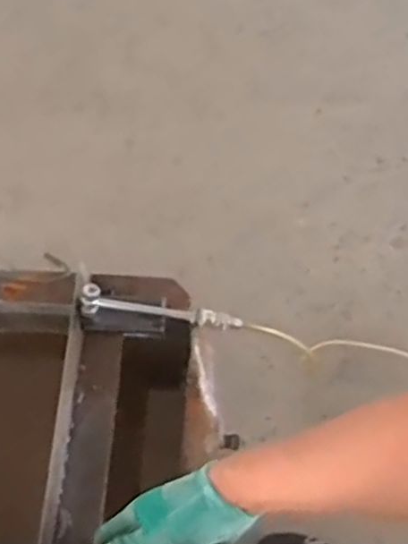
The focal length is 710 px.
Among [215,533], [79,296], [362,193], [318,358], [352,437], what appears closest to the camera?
[352,437]

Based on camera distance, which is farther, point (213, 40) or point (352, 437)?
point (213, 40)

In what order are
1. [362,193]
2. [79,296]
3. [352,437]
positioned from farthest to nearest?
[362,193]
[79,296]
[352,437]

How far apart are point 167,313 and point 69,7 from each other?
1374 millimetres

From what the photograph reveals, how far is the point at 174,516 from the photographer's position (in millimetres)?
585

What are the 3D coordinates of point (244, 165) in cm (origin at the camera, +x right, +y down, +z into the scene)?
(9.9, -25.8, 172.6)

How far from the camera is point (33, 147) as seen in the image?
1800 mm

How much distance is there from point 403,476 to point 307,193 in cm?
122.8

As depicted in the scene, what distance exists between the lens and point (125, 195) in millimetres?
1776

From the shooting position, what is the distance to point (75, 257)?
5.572 ft

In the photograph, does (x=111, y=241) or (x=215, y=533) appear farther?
(x=111, y=241)

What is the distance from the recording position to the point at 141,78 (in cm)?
181.3

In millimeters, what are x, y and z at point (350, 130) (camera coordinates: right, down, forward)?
(361, -350, 1742)

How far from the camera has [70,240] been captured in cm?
172.7

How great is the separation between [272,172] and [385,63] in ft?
1.482

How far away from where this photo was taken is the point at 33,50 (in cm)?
187.1

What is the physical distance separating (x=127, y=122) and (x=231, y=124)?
268 millimetres

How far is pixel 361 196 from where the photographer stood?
1674 millimetres

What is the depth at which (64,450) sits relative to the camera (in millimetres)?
723

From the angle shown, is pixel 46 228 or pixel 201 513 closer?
pixel 201 513

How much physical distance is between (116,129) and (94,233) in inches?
11.04

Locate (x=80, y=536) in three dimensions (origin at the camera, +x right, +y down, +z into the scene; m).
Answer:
(-0.121, 0.259, 0.698)

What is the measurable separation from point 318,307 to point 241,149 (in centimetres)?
42.9
